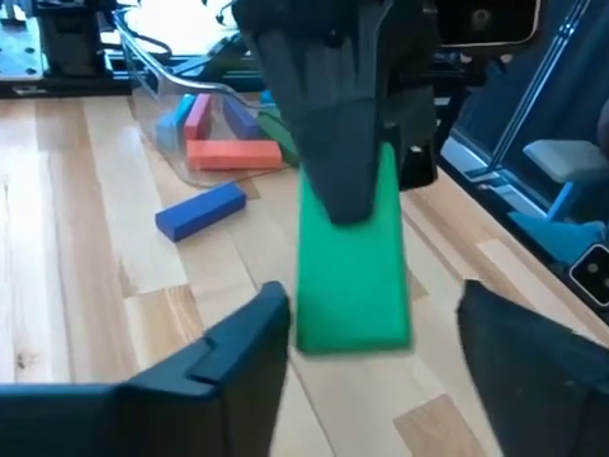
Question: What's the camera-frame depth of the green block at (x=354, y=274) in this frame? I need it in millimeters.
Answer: Around 108 millimeters

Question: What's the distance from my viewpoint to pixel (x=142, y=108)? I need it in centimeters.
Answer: Around 47 centimeters

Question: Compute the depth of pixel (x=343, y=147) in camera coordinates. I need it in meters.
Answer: Around 0.11 meters

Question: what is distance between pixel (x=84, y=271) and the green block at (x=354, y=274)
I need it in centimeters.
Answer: Around 26 centimeters

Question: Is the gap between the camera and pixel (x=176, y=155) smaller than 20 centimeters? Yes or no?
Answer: No

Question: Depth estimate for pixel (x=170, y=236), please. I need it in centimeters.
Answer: Around 33 centimeters

